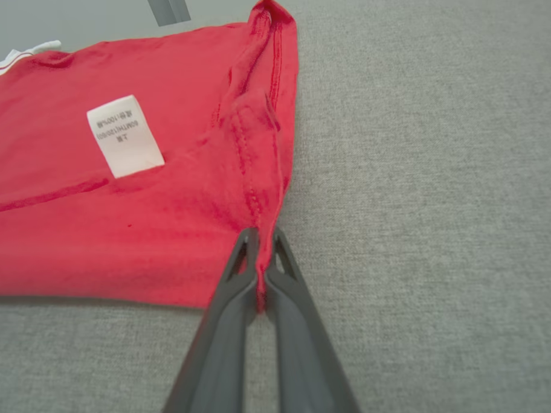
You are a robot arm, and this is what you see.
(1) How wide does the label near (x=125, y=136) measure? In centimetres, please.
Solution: about 2.4 centimetres
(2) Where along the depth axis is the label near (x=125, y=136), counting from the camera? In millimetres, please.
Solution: about 134 millimetres
